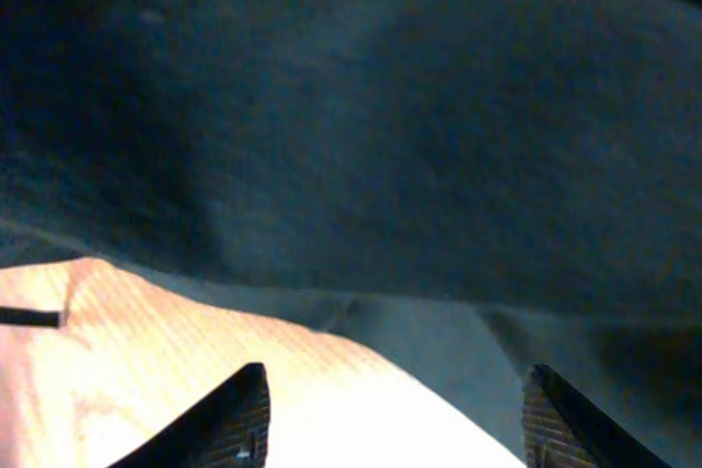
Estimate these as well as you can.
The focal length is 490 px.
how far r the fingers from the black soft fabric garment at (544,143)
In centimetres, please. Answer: 10.6 centimetres from the fingertips.
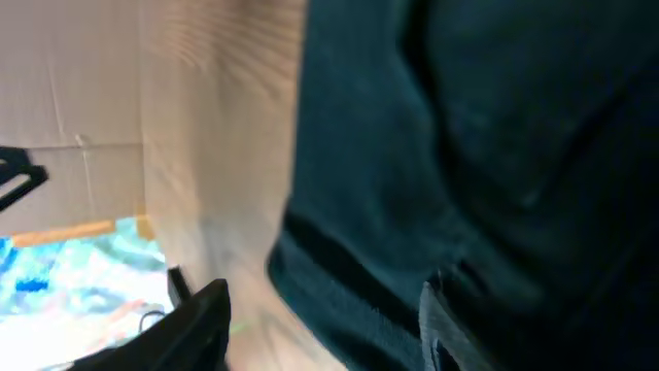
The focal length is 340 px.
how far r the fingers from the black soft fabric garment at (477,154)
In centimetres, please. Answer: 9.2 centimetres from the fingertips.
